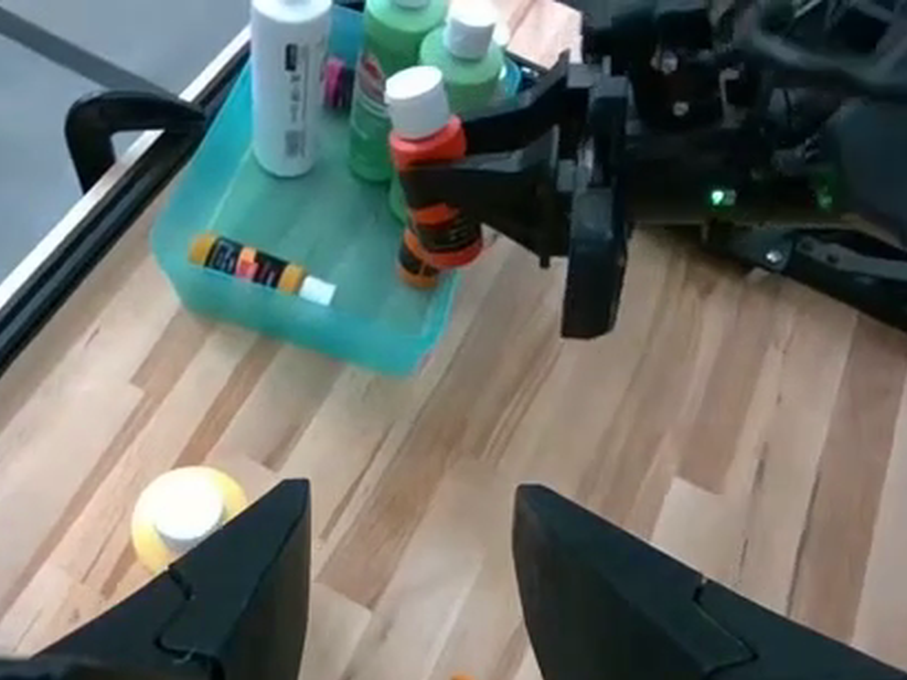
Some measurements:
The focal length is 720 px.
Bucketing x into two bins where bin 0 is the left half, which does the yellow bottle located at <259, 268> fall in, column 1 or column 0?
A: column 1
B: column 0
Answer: B
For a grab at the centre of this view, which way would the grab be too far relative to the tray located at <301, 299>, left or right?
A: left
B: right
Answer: B
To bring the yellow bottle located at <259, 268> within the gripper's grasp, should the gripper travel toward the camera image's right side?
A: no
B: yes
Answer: A
